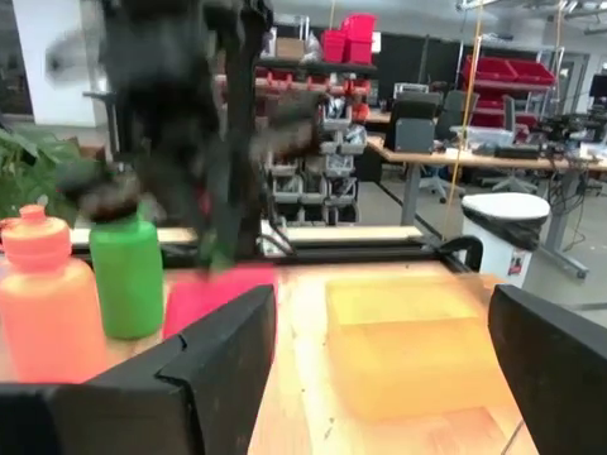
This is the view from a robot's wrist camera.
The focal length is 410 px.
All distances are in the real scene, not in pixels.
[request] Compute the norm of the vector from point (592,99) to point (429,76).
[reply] 85.1 in.
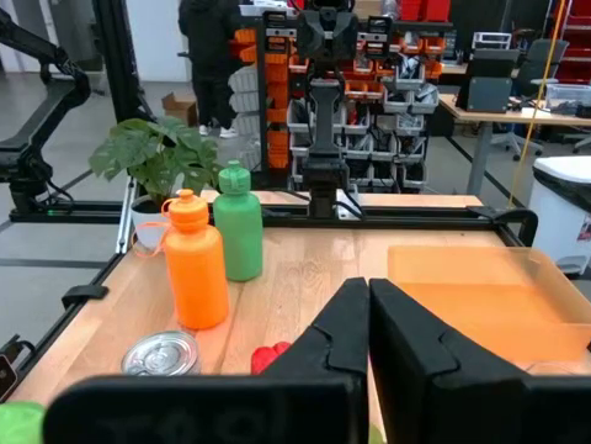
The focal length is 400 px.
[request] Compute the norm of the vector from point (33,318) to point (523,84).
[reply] 146.5 in.
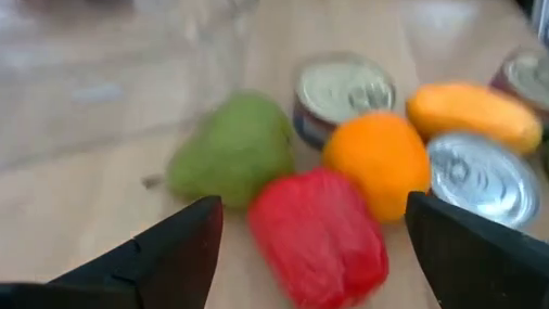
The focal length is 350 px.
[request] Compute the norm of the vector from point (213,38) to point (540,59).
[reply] 13.3 in.
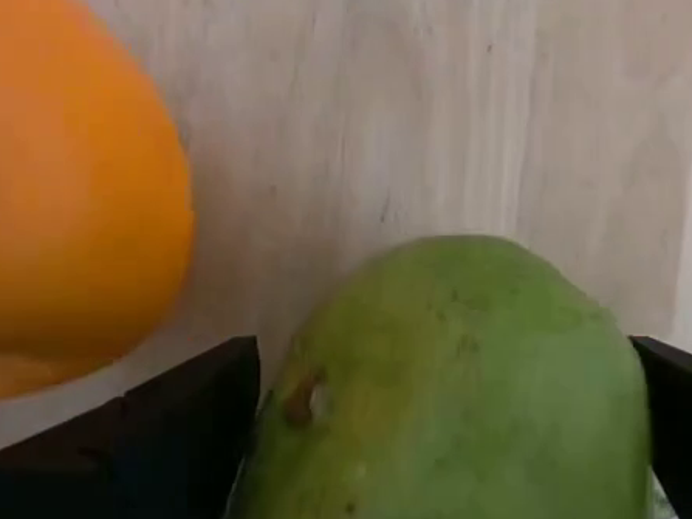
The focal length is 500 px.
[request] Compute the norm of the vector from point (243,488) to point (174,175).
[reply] 2.1 in.
